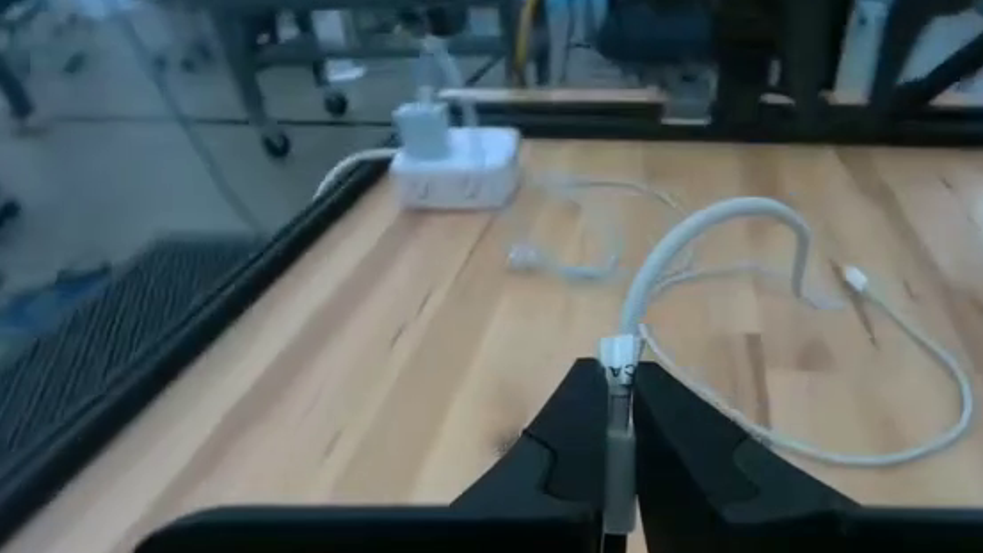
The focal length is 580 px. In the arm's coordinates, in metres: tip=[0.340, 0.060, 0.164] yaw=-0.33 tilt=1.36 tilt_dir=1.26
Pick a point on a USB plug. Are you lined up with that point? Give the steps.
USB plug: at (614, 363)
Spot straight below the gripper: below the image
Offset right in the image ≈ -0.002 m
Offset up in the image ≈ -0.002 m
Image right, in the arm's axes = (cos(yaw), sin(yaw)) = (cos(-0.33), sin(-0.33)) = (0.946, -0.324)
Image up, in the arm's axes = (-sin(yaw), cos(yaw)) = (0.324, 0.946)
Move = offset right * image right + offset up * image up = -0.002 * (0.946, -0.324) + (-0.002) * (0.324, 0.946) = (-0.003, -0.001) m
Target = tip + move = (0.340, 0.060) + (-0.003, -0.001) = (0.337, 0.059) m
Distance to move = sqrt((-0.003)^2 + (-0.001)^2) = 0.003 m
Lined up (within 0.02 m)? 0.003 < 0.02, so yes
